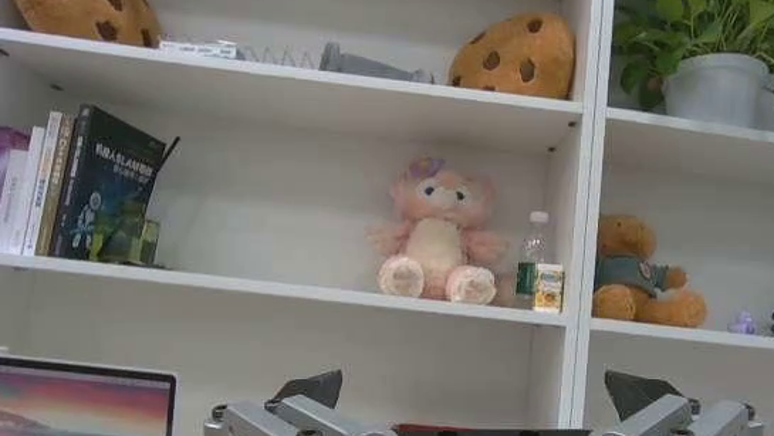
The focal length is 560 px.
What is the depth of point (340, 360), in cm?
106.1
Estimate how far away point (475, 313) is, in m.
0.854
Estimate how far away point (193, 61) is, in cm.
87.1
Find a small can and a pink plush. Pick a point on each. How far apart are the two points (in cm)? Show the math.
Small can: at (550, 274), depth: about 90.2 cm
Pink plush: at (440, 250), depth: about 95.9 cm
Gap across the image: about 18.2 cm
Depth gap = 95.9 - 90.2 = 5.7 cm
Total distance = sqrt(gap across the image^2 + depth gap^2) = sqrt(18.2^2 + 5.7^2) = 19.1 cm
